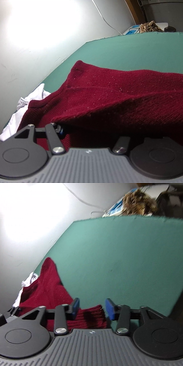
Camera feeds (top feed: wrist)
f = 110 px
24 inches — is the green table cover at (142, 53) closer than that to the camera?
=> yes
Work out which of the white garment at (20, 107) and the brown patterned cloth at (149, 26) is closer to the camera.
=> the white garment
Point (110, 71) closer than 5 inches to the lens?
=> no
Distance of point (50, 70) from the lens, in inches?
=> 22.4 inches
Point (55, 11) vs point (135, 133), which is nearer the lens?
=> point (135, 133)
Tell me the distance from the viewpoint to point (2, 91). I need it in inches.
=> 15.9 inches
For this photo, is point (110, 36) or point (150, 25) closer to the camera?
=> point (150, 25)
